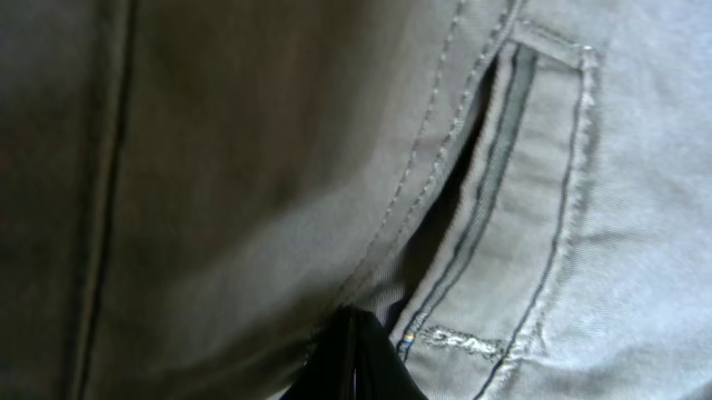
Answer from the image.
<question>is the surface at (416, 329) more distant from the lens than the surface at (69, 239)
a. Yes
b. No</question>
<answer>a</answer>
<question>is the surface at (628, 118) more distant from the lens than the surface at (59, 76)
a. No
b. Yes</question>
<answer>b</answer>
<question>What's the camera's distance to the surface at (139, 229)?
a. 7.6 centimetres
b. 25.7 centimetres
c. 14.0 centimetres</question>
<answer>a</answer>
<question>For this image, determine the depth of the surface at (196, 158).
a. 36.4 centimetres
b. 79.8 centimetres
c. 7.6 centimetres
d. 16.6 centimetres</question>
<answer>c</answer>
<question>What's the distance to the surface at (199, 352) from the camera position?
a. 4.4 centimetres
b. 9.0 centimetres
c. 18.4 centimetres</question>
<answer>b</answer>
<question>How much is the distance from the surface at (69, 239) to the surface at (628, 118)?
a. 1.6 centimetres
b. 13.7 centimetres
c. 6.7 centimetres
d. 3.3 centimetres</question>
<answer>b</answer>
